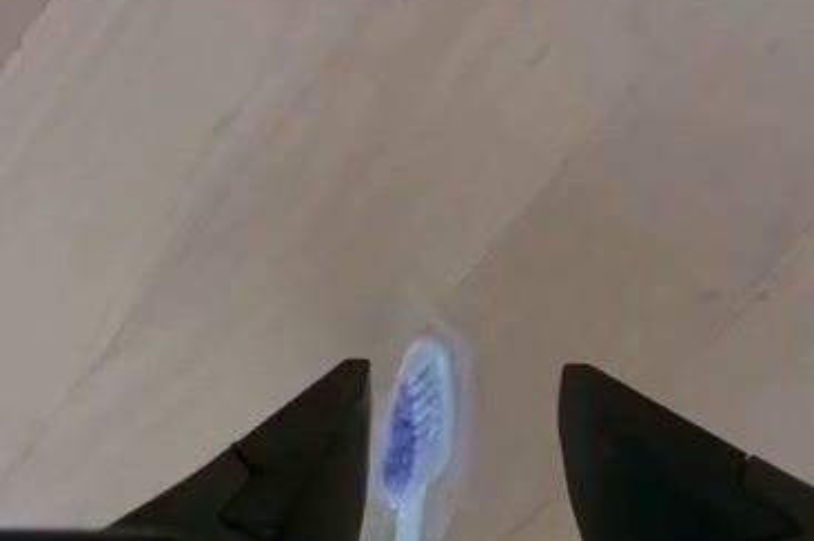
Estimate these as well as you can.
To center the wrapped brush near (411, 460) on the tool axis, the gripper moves 0.7 centimetres to the left and 4.0 centimetres down.
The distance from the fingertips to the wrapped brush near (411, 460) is 5.7 centimetres.
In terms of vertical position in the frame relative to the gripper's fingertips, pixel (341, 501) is further down.
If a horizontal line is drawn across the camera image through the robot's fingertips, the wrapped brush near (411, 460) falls below it.
